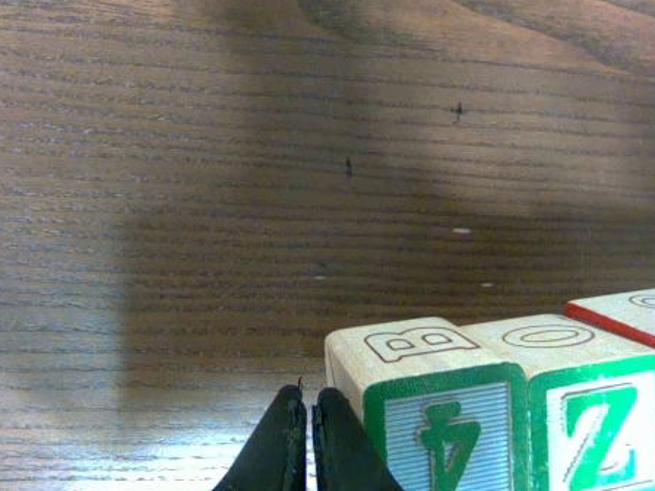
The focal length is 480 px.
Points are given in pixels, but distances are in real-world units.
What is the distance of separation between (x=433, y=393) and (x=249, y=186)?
0.239 ft

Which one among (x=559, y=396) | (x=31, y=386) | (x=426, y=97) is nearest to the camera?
(x=559, y=396)

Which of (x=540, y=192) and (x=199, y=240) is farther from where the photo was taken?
(x=540, y=192)

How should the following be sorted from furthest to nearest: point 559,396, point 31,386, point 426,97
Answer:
1. point 426,97
2. point 31,386
3. point 559,396

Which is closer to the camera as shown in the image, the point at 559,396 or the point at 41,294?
the point at 559,396

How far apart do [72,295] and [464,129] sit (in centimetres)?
11.7

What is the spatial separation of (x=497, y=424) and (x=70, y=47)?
12.9cm

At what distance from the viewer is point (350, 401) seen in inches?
3.37

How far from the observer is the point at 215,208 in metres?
0.124

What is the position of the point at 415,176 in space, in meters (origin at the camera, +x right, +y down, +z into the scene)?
(0.025, -0.020, 0.137)

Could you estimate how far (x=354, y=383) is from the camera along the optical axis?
0.084m

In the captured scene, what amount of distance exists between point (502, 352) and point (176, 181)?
0.087m

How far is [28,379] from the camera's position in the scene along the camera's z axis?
0.113m

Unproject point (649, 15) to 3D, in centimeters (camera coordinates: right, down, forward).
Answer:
(10.6, -7.6, 15.8)

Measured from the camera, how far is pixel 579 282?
0.489 feet

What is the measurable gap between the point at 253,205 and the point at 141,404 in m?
0.059

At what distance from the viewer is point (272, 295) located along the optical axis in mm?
127

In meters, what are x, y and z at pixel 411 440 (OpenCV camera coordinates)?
(0.014, 0.033, 0.080)

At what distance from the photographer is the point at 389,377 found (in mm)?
80

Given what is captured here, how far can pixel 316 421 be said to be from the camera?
3.27 inches

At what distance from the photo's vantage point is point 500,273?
14.3 cm

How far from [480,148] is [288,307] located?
0.241 ft
